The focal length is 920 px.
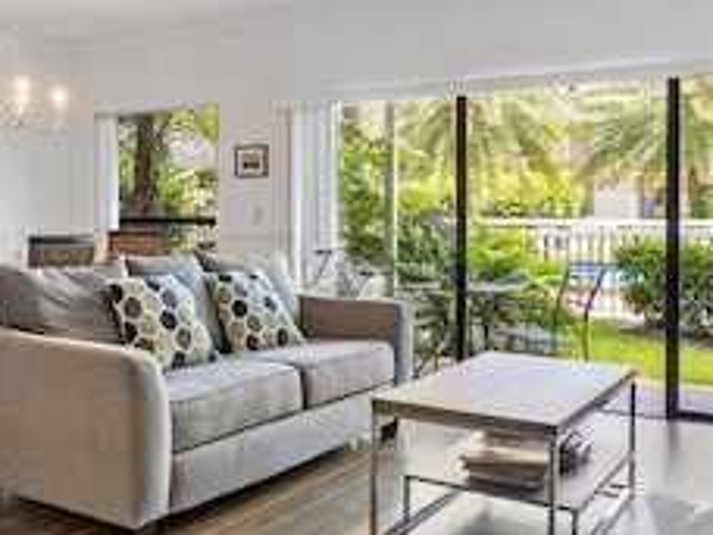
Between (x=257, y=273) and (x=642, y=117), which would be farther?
(x=642, y=117)

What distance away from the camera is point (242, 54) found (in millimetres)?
6293

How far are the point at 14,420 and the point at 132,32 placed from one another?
13.6 feet

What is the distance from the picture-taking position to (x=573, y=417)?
9.47ft

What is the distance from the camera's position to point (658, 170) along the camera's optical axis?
5.34 m

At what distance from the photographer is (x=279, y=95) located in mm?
6155

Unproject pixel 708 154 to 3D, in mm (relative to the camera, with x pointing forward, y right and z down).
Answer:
(5326, 1823, -620)

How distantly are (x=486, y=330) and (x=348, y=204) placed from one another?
4.05 feet

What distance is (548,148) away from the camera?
6.56 meters

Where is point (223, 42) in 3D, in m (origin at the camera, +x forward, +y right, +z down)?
(6.36, -0.97, -1.59)

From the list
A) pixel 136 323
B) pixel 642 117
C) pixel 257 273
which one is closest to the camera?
pixel 136 323

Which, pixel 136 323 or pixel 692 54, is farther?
pixel 692 54

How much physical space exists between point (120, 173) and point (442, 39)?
2862 millimetres

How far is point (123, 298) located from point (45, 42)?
4.00 meters

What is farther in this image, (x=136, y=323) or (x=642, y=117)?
(x=642, y=117)

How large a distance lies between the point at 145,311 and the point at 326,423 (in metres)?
0.91

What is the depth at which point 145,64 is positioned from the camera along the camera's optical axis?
665 cm

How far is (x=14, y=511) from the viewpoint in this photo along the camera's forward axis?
323cm

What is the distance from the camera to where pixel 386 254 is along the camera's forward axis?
6.18 m

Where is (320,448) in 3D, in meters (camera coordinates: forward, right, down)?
(3.87, -0.18, 0.74)

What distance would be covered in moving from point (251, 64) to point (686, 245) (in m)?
2.92

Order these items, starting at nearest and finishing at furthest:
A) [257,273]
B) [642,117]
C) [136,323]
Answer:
[136,323]
[257,273]
[642,117]

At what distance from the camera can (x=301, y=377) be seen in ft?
12.3
